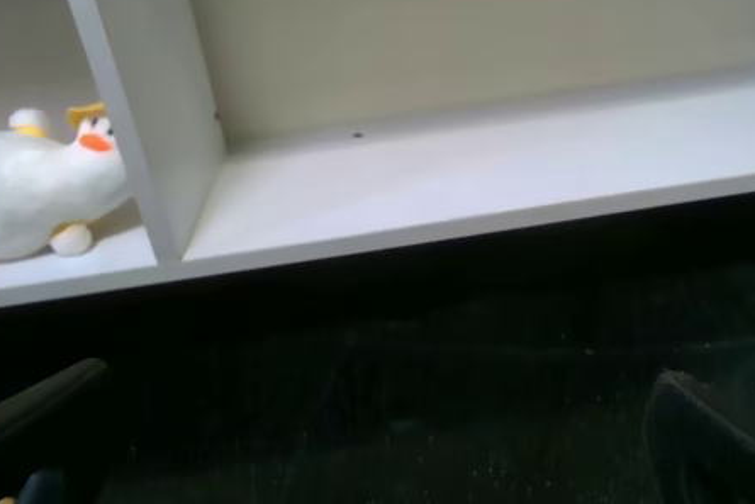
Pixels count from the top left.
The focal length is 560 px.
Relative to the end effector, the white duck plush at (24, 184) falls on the left.
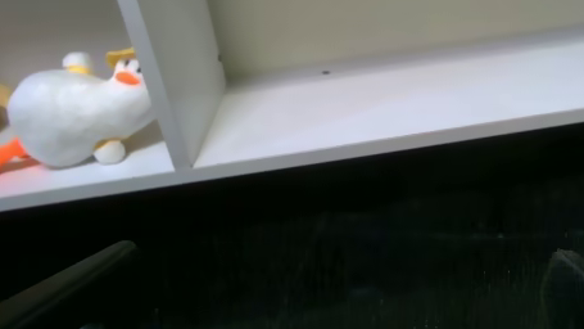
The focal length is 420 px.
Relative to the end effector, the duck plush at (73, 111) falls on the left.
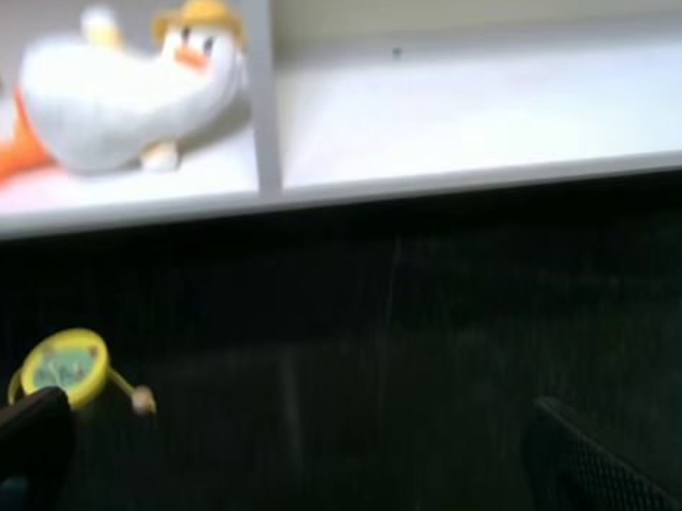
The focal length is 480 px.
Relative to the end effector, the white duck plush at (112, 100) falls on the left.
